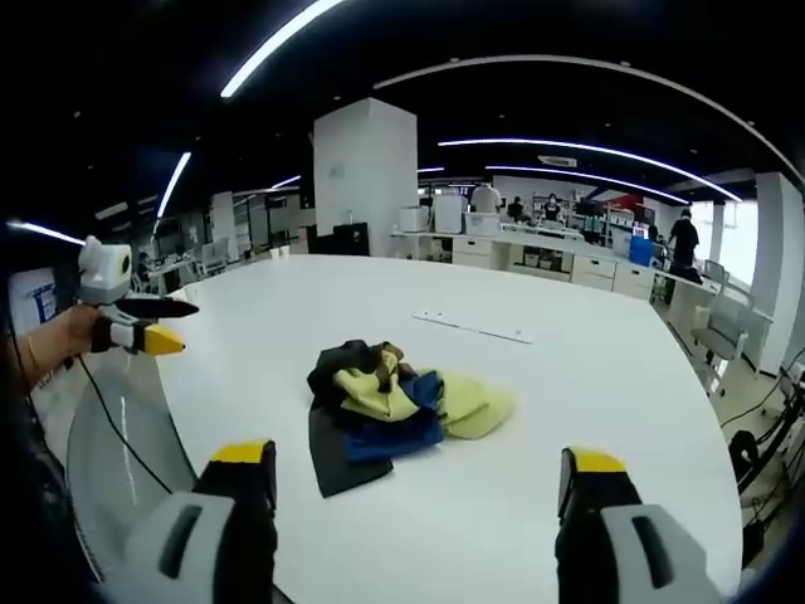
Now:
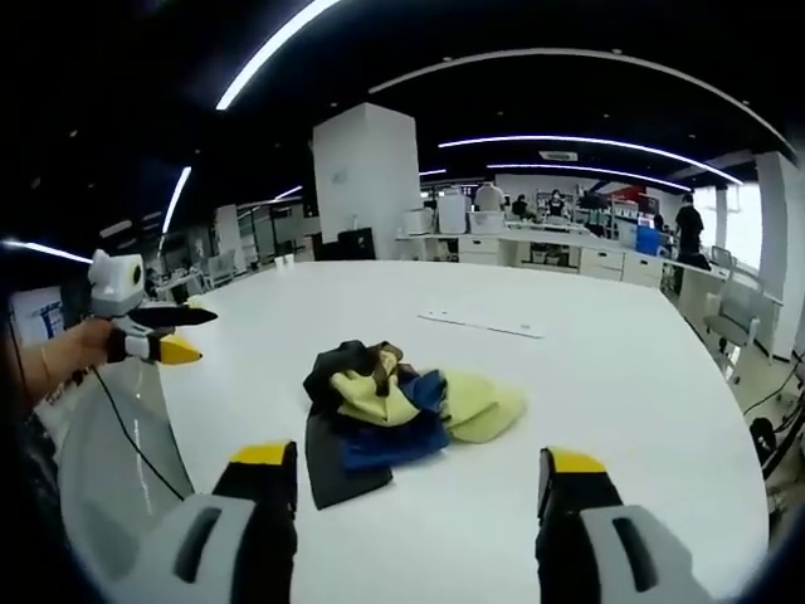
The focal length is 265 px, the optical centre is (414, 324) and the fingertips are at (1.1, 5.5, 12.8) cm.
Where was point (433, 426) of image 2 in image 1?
[430, 423]
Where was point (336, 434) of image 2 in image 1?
[339, 429]
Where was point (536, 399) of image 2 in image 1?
[525, 401]
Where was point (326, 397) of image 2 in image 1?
[329, 392]
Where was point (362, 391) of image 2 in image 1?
[366, 388]
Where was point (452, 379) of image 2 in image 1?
[448, 379]
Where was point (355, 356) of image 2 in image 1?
[358, 355]
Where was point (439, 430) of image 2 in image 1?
[435, 427]
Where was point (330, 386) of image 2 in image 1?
[334, 383]
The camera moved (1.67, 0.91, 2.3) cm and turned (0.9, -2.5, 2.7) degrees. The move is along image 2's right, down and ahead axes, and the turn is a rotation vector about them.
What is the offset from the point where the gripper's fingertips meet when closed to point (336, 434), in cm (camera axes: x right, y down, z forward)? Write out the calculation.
Same point in image 1: (339, 429)
Lens distortion: small
Without the rotation = (339, 429) rotated by (-0.9, 2.5, -2.7) degrees = (356, 436)
Disparity in x = 356 − 336 = 20 px
Pixels from centre = 356 − 414 = -58 px
Depth = (focal length × move right − pixels from centre × move ahead) ÷ disparity = (265 × 1.67 − (-58) × 2.3) ÷ 20 = (442.55 − (-133.4)) ÷ 20 = 575.95 ÷ 20 = 28.8 cm
Right of the camera ≈ -9.3 cm
Down from the camera ≈ 13.2 cm
Offset = (right, down, depth) − fingertips = (-9.3, 13.2, 28.8) − (1.1, 5.5, 12.8) = (-10.4, 7.7, 16.0) cm
Would closing now pinch that exact spot? no
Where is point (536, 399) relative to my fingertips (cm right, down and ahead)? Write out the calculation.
Same point in image 1: (525, 401)
Lens distortion: small
Without the rotation = (525, 401) rotated by (-0.9, 2.5, -2.7) degrees = (543, 401)
Disparity in x = 543 − 536 = 7 px, too small to triangulate
Estimated depth ≈ 33.3 cm
Right of the camera ≈ 17.1 cm
Down from the camera ≈ 10.5 cm
Offset = (right, down, depth) − fingertips = (17.1, 10.5, 33.3) − (1.1, 5.5, 12.8) = (16.0, 5.0, 20.5) cm
Would closing now pinch that exact spot? no
